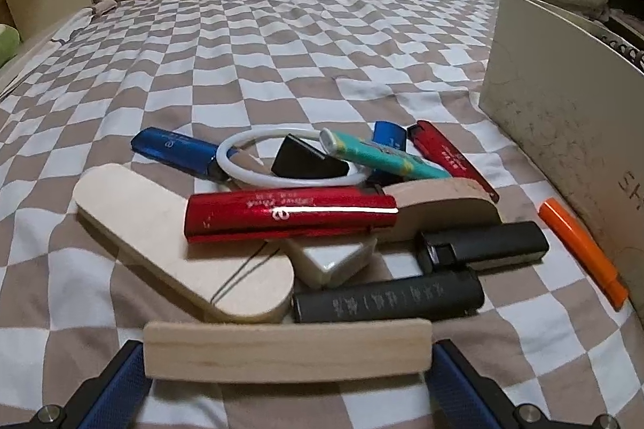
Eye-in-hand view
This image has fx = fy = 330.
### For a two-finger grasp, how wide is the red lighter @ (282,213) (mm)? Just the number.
19

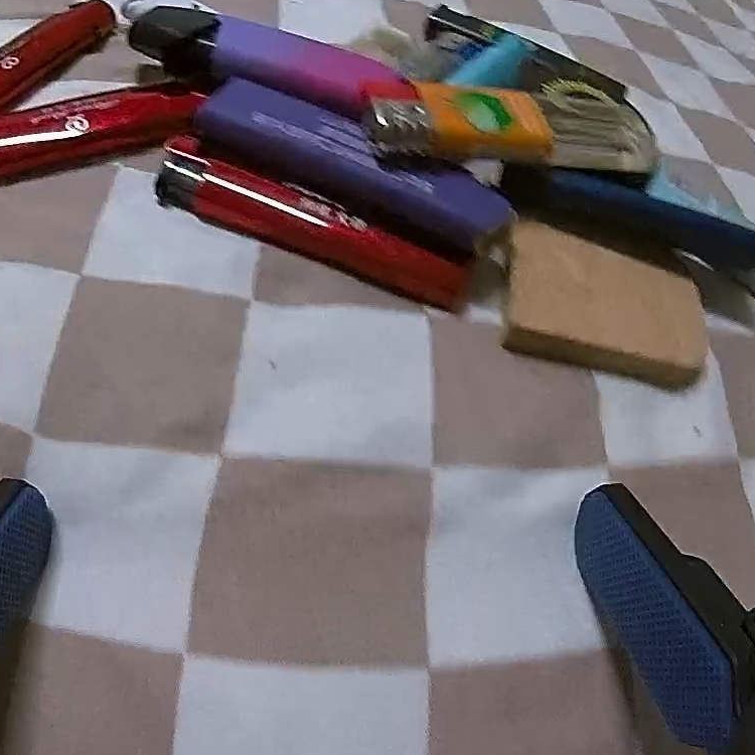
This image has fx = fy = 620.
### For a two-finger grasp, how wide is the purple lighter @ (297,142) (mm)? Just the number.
17

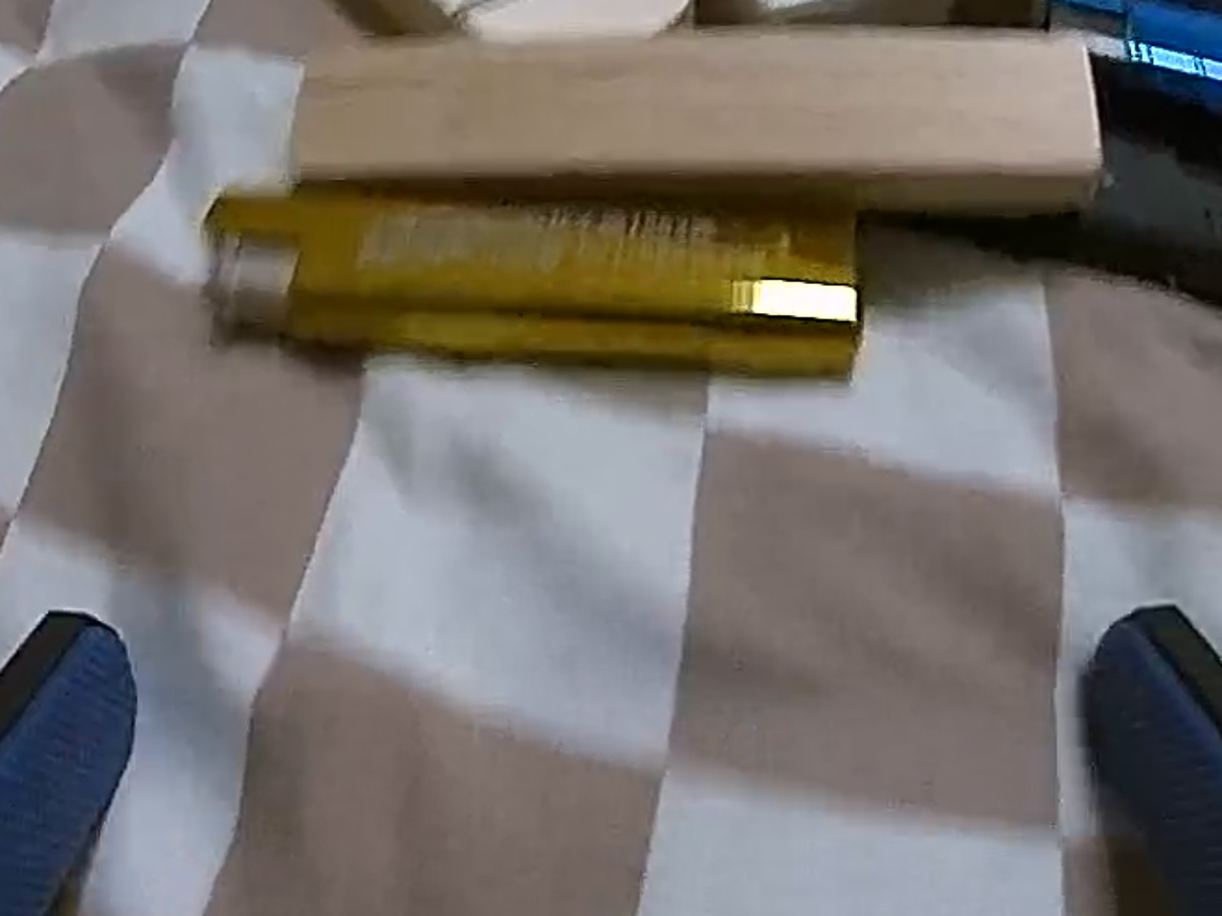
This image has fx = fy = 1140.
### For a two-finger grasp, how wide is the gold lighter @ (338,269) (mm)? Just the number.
18

